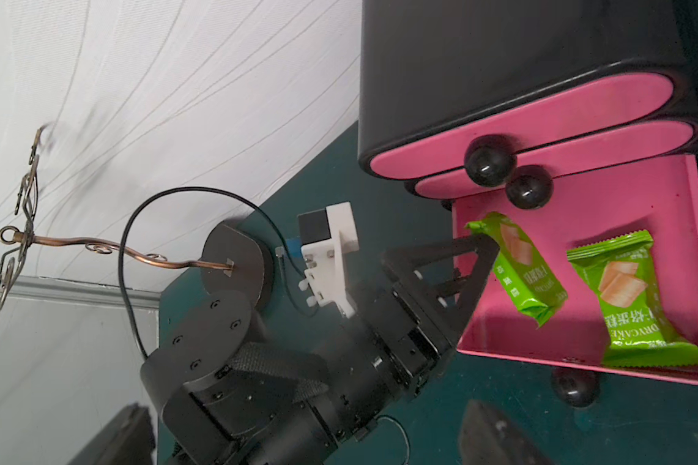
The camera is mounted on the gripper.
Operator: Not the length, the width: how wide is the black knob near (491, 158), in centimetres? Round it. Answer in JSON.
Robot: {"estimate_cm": 3}
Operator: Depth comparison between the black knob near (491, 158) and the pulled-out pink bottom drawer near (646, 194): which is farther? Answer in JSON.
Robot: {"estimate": "pulled-out pink bottom drawer"}
